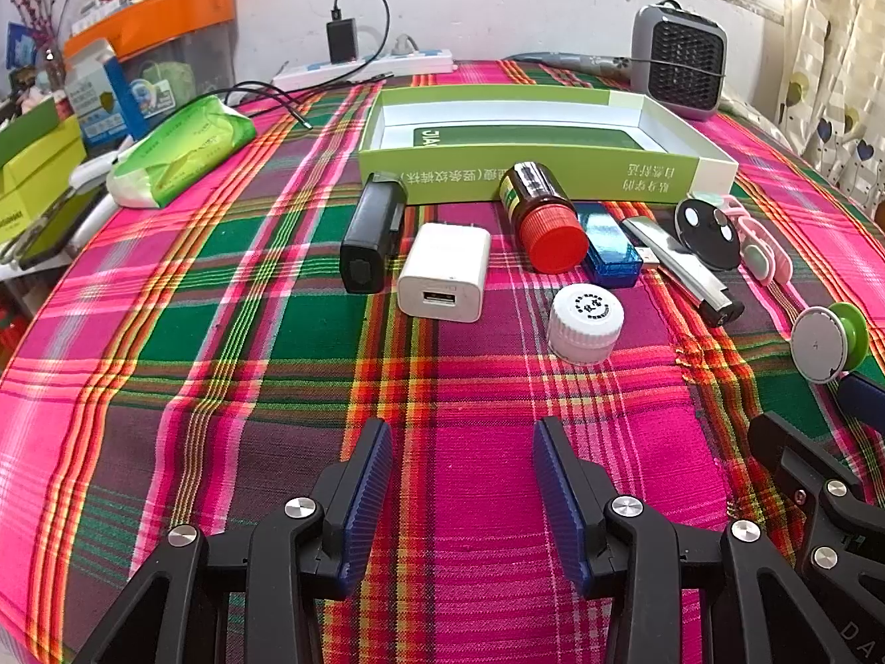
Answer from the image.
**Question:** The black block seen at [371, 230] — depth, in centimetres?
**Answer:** About 16.3 cm.

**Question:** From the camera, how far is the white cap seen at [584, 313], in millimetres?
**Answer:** I'd say 139 mm.

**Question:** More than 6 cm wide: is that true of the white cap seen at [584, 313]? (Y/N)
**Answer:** N.

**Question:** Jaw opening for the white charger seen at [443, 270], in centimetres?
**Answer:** Something like 3.1 cm.

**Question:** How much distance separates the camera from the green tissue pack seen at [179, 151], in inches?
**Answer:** It's 10.0 in away.

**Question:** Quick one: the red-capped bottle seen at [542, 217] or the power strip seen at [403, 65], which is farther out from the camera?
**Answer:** The power strip is further.

